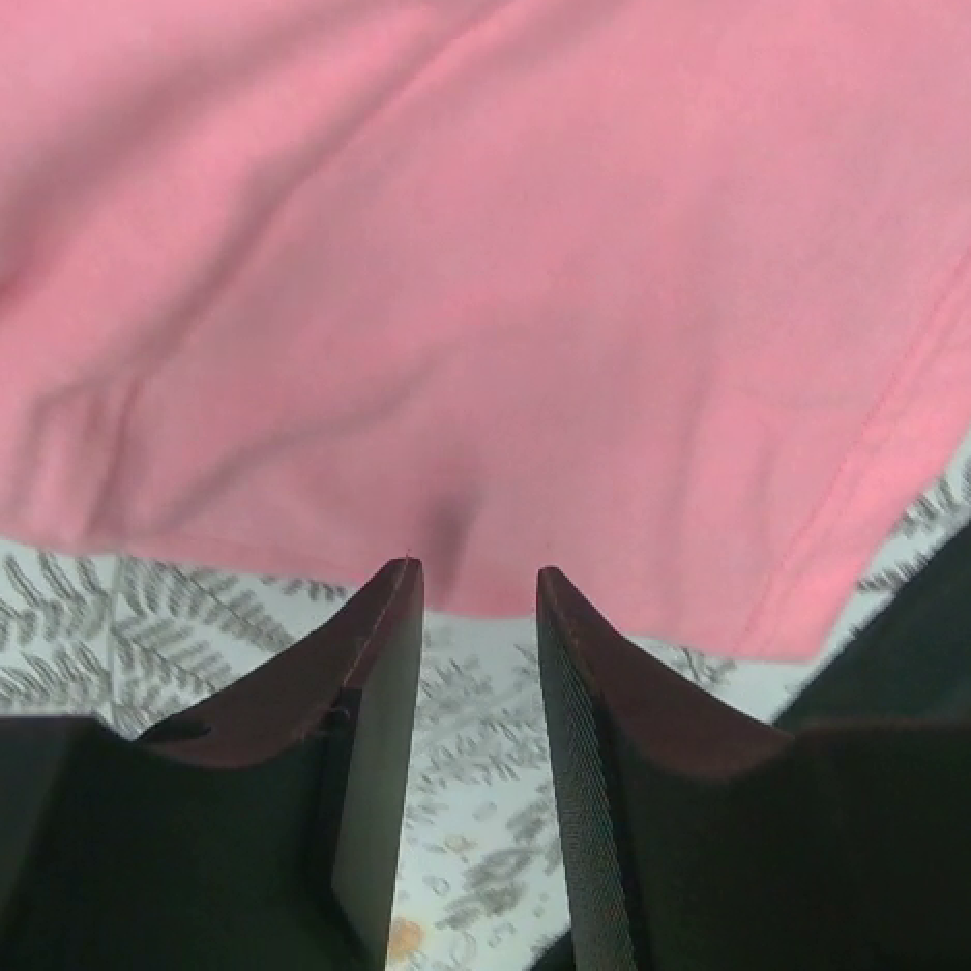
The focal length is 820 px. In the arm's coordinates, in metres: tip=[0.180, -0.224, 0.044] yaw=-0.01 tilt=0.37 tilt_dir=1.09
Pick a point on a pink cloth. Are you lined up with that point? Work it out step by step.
Pink cloth: at (628, 282)
Going straight down, the gripper lands at: (449, 488)
Offset right in the picture ≈ 0.036 m
Offset up in the picture ≈ 0.044 m
Picture right, in the arm's axes = (cos(yaw), sin(yaw)) = (cos(-0.01), sin(-0.01)) = (1.000, -0.010)
Picture up, in the arm's axes = (-sin(yaw), cos(yaw)) = (0.010, 1.000)
Move = offset right · picture right + offset up · picture up = 0.036 · (1.000, -0.010) + 0.044 · (0.010, 1.000) = (0.036, 0.044) m
Goal = tip + move = (0.180, -0.224) + (0.036, 0.044) = (0.216, -0.180) m
Length of the move = √(0.036² + 0.044²) = 0.057 m
Lined up (within 0.02 m)? 0.057 ≥ 0.02, so no
